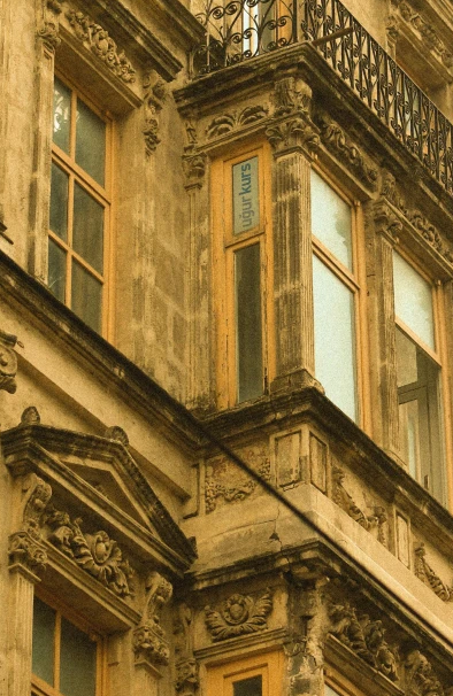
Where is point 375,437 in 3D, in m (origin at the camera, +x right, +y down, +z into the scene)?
(1.15, 0.69, 19.77)

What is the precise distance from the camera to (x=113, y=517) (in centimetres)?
1774

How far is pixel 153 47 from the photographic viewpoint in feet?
67.5

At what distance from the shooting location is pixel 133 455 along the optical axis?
1842cm

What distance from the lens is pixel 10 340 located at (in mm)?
17151

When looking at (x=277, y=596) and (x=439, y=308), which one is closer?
(x=277, y=596)

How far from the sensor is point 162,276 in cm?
1978

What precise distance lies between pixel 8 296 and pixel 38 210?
3.68ft

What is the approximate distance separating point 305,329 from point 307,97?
210 cm

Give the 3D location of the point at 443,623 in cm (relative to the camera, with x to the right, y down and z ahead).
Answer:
(168, 213, 1989)

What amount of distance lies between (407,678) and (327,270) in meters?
3.30

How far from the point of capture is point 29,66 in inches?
750

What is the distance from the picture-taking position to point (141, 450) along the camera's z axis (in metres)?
18.6

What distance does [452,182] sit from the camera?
2287cm

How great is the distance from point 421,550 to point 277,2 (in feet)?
17.2

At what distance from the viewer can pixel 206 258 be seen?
20059 mm

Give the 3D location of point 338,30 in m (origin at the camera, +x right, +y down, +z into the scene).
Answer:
(0.95, -2.70, 21.86)

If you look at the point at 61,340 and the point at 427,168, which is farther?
the point at 427,168

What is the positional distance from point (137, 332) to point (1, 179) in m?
1.86

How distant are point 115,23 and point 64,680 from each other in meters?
5.60
